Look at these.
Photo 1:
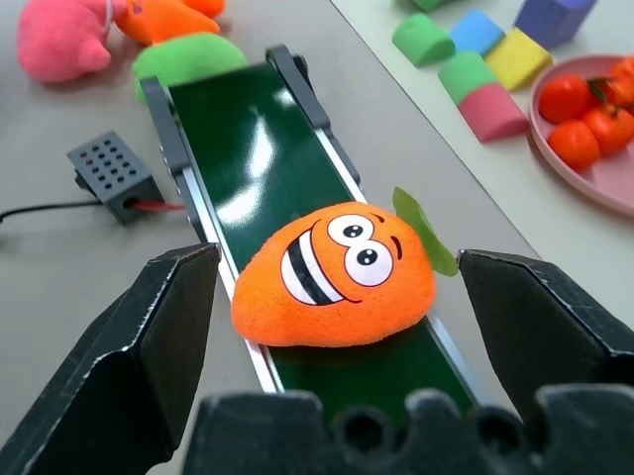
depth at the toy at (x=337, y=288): 17.1 cm
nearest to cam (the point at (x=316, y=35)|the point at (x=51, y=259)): the point at (x=51, y=259)
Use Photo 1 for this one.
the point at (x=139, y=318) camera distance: 6.2 cm
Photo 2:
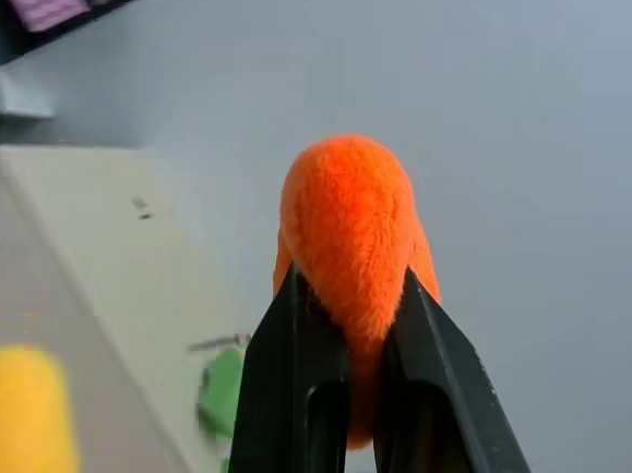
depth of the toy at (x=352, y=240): 6.7 cm
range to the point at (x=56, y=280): 36.7 cm
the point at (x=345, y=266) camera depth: 6.6 cm
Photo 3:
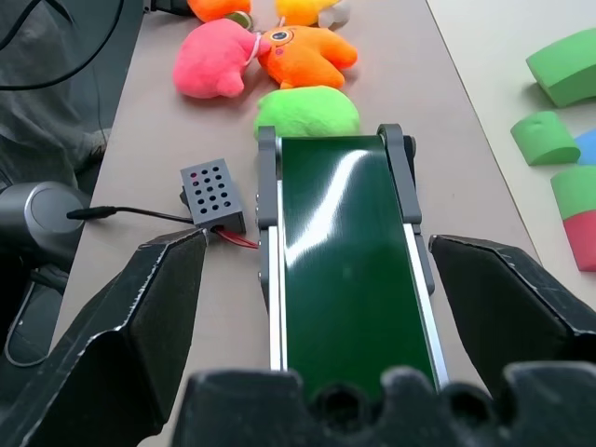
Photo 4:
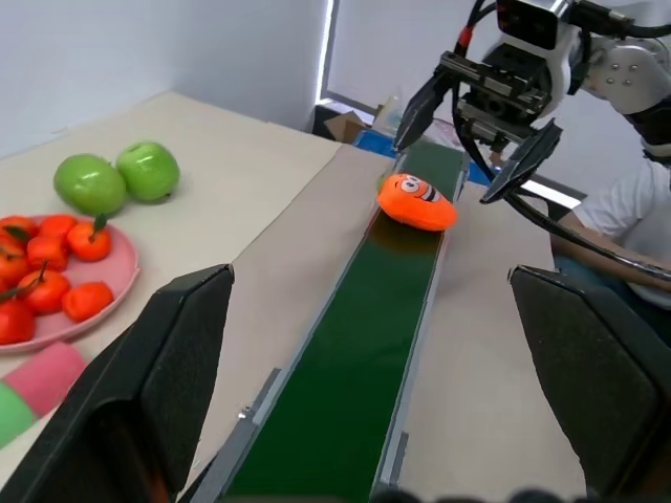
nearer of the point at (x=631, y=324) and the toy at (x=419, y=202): the point at (x=631, y=324)
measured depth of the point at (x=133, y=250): 42.9 cm
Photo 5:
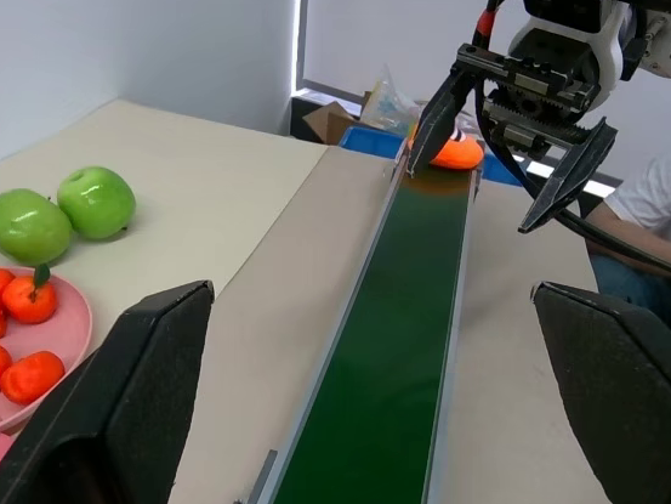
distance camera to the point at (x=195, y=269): 48.6 cm
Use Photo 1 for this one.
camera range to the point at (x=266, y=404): 5.0 cm
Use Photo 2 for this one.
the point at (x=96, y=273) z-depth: 42.9 cm
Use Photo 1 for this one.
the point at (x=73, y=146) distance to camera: 33.6 cm
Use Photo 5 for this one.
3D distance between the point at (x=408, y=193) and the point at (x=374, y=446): 30.6 cm
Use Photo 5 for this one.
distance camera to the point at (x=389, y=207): 49.1 cm
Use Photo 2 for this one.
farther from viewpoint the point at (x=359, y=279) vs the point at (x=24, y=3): the point at (x=24, y=3)
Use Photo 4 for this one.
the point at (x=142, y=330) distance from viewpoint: 6.8 cm
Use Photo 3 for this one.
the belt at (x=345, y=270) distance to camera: 23.2 cm
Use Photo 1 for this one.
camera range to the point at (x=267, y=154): 25.7 cm
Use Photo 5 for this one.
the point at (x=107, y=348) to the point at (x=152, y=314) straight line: 0.9 cm
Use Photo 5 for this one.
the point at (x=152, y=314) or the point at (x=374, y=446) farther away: the point at (x=374, y=446)
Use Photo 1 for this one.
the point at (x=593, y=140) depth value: 31.1 cm
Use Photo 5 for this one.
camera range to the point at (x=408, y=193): 51.6 cm
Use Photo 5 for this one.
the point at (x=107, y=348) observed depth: 6.9 cm
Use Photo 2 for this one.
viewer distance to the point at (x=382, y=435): 6.9 cm
